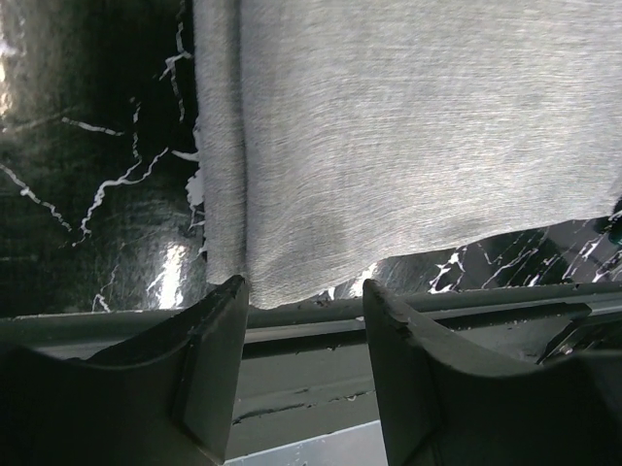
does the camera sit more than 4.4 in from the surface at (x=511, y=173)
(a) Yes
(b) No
(a) Yes

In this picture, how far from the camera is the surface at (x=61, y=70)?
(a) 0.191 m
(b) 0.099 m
(b) 0.099 m

